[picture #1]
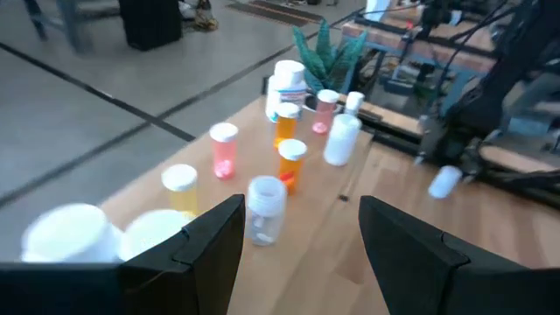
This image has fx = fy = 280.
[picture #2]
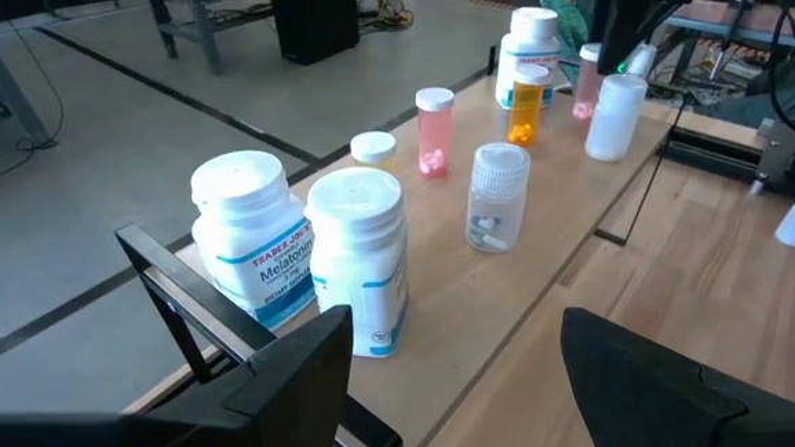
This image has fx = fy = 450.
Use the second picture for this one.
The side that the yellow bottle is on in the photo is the right.
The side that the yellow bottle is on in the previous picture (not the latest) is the left.
